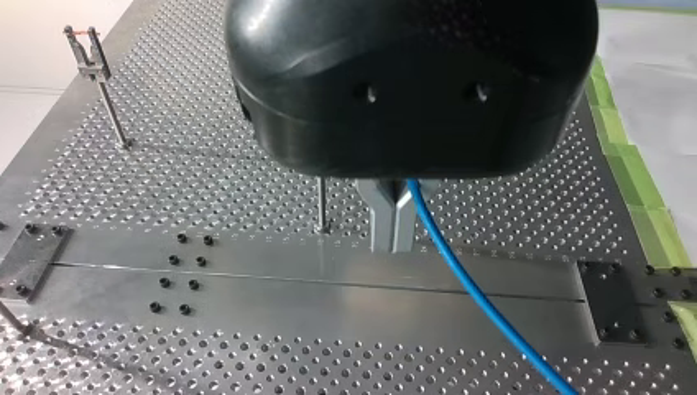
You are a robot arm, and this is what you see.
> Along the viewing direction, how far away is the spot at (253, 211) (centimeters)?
It's 60.7 centimeters away.
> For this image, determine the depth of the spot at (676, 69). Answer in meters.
Roughly 0.862 meters from the viewpoint.
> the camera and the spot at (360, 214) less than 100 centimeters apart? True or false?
true
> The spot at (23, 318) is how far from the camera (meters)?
0.501 meters, roughly.
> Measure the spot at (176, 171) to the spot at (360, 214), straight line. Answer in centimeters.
~24.8 centimeters
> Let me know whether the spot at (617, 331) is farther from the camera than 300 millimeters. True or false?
true
